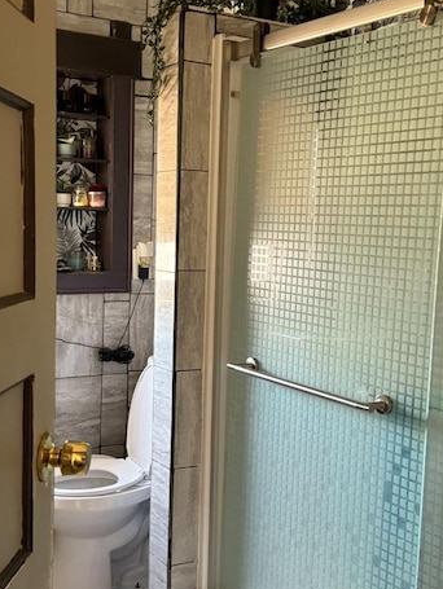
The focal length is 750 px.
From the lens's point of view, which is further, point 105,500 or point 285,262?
point 105,500

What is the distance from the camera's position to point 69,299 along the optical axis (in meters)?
2.88

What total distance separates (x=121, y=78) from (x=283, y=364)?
1.39 m

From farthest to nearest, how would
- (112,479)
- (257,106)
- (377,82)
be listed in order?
(112,479)
(257,106)
(377,82)

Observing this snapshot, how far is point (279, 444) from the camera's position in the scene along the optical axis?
2.13 metres

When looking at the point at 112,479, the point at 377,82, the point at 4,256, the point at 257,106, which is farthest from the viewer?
the point at 112,479

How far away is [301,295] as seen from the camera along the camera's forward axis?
2.05m

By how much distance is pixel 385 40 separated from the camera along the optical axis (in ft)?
5.94

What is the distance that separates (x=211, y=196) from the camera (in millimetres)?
2268

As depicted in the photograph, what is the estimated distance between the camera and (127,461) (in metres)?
2.84

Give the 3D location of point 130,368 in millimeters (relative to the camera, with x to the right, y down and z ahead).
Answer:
(-372, 301, 3029)

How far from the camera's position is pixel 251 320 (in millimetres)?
2230

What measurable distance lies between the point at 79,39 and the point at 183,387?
1360mm

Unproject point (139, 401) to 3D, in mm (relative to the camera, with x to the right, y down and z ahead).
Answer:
(-315, 412, 2849)

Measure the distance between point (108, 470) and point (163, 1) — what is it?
164cm

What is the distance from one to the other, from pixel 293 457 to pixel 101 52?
1.66m

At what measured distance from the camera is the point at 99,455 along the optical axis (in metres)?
2.96

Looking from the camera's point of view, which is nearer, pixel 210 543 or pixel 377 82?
pixel 377 82

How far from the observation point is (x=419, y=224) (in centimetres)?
171

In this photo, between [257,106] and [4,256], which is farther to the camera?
[257,106]

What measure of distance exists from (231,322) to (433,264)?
0.78 m

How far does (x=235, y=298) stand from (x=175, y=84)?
66 centimetres

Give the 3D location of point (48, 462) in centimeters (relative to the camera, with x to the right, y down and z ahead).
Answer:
(-23, 22, 98)
